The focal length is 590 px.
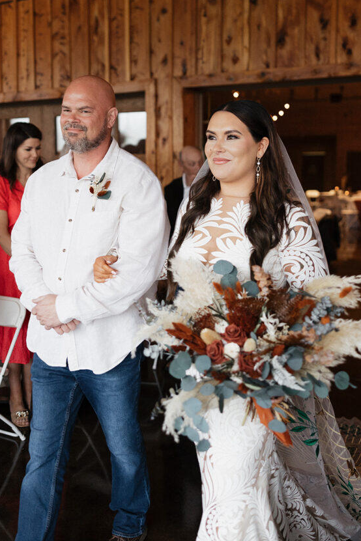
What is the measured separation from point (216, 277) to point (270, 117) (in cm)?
69

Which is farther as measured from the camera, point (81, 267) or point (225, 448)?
point (81, 267)

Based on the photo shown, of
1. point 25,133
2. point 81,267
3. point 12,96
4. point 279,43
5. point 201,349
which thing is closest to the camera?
point 201,349

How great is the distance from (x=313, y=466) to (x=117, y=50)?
627 centimetres

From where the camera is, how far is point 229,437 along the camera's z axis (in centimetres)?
197

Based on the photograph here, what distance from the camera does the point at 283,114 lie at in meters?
20.6

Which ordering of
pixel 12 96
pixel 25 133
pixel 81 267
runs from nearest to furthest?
1. pixel 81 267
2. pixel 25 133
3. pixel 12 96

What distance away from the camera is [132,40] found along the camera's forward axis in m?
7.29

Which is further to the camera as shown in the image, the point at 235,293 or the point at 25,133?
the point at 25,133

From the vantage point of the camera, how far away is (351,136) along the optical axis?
69.1ft

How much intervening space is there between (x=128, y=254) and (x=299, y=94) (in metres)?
18.6

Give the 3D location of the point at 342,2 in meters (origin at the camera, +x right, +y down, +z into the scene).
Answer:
(1.66, -2.74, 5.96)

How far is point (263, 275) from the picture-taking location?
1814mm

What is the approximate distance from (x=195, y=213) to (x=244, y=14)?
16.1 ft

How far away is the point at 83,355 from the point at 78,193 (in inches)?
25.3

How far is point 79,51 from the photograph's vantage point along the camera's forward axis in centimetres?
772

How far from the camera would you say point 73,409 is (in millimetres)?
2429

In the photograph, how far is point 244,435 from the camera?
1963 mm

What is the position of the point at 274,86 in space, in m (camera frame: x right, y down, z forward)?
(1.08, -2.11, 6.73)

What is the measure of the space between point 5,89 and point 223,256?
7228 millimetres

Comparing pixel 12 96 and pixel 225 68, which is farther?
pixel 12 96

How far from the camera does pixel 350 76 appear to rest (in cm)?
609

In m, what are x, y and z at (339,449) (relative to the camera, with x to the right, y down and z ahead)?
(0.68, 0.76, 2.53)
